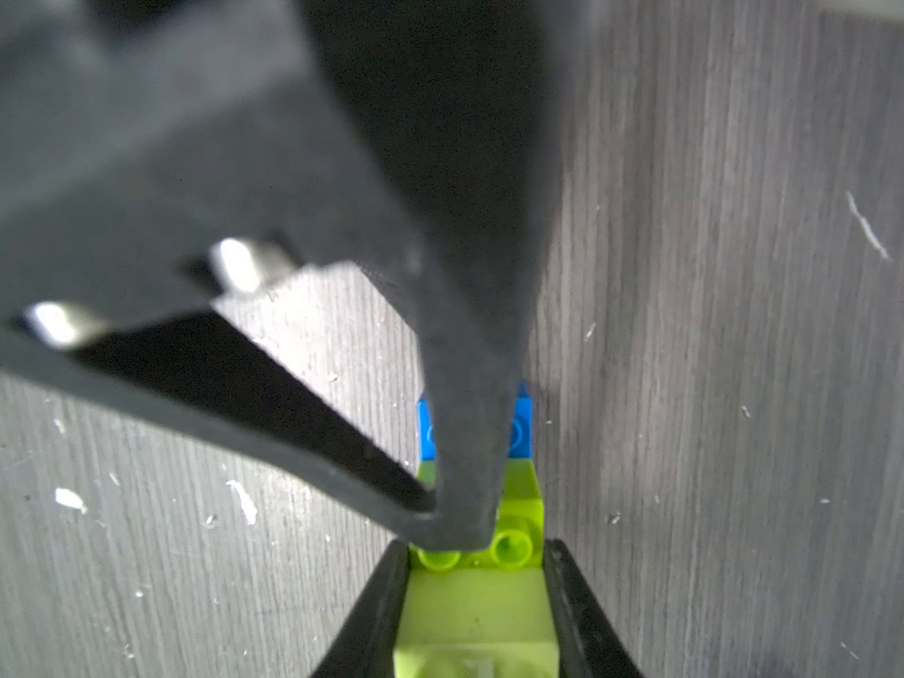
How big is the sideways gap from the hand to the pale yellow-green brick seen at (474, 610), and which way, in m? Just the number. Count right as positive. -0.003
I'd like the distance from the camera to the pale yellow-green brick seen at (474, 610). In m, please. Just the number. 0.079
